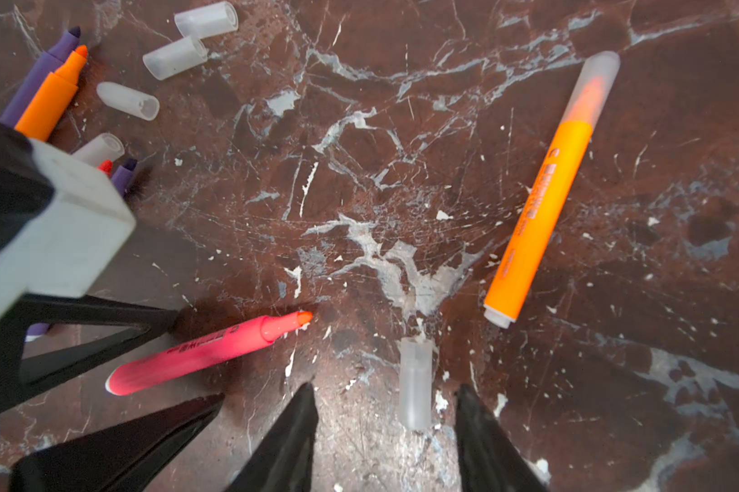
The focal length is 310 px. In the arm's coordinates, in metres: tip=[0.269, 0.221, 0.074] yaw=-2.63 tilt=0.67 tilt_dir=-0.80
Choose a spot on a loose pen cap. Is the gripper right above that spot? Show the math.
Loose pen cap: pixel (415, 386)
Going straight down, the gripper lands at: (403, 350)
Offset right in the picture ≈ 0.006 m
Offset up in the picture ≈ -0.016 m
Picture right, in the arm's axes = (cos(yaw), sin(yaw)) = (cos(-2.63), sin(-2.63)) = (-0.872, -0.490)
Picture up, in the arm's axes = (-sin(yaw), cos(yaw)) = (0.490, -0.872)
Move = offset right · picture right + offset up · picture up = 0.006 · (-0.872, -0.490) + (-0.016) · (0.490, -0.872) = (-0.013, 0.011) m
Target = tip + move = (0.269, 0.221) + (-0.013, 0.011) = (0.256, 0.232) m
Distance to move = √((-0.013)² + 0.011²) = 0.017 m
Lined up (within 0.02 m)? 0.017 < 0.02, so yes
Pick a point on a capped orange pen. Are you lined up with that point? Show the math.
Capped orange pen: pixel (550, 193)
Going straight down, the gripper lands at: (403, 350)
Offset right in the picture ≈ 0.072 m
Offset up in the picture ≈ 0.071 m
Picture right, in the arm's axes = (cos(yaw), sin(yaw)) = (cos(-2.63), sin(-2.63)) = (-0.872, -0.490)
Picture up, in the arm's axes = (-sin(yaw), cos(yaw)) = (0.490, -0.872)
Move = offset right · picture right + offset up · picture up = 0.072 · (-0.872, -0.490) + 0.071 · (0.490, -0.872) = (-0.028, -0.097) m
Target = tip + move = (0.269, 0.221) + (-0.028, -0.097) = (0.241, 0.124) m
Distance to move = √((-0.028)² + (-0.097)²) = 0.101 m
Lined up (within 0.02 m)? 0.101 ≥ 0.02, so no
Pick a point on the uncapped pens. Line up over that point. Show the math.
Uncapped pens: pixel (51, 90)
Going straight down, the gripper lands at: (403, 350)
Offset right in the picture ≈ -0.241 m
Offset up in the picture ≈ 0.156 m
Picture right, in the arm's axes = (cos(yaw), sin(yaw)) = (cos(-2.63), sin(-2.63)) = (-0.872, -0.490)
Picture up, in the arm's axes = (-sin(yaw), cos(yaw)) = (0.490, -0.872)
Move = offset right · picture right + offset up · picture up = -0.241 · (-0.872, -0.490) + 0.156 · (0.490, -0.872) = (0.287, -0.018) m
Target = tip + move = (0.269, 0.221) + (0.287, -0.018) = (0.556, 0.203) m
Distance to move = √(0.287² + (-0.018)²) = 0.288 m
Already lined up (within 0.02 m)? 0.288 ≥ 0.02, so no
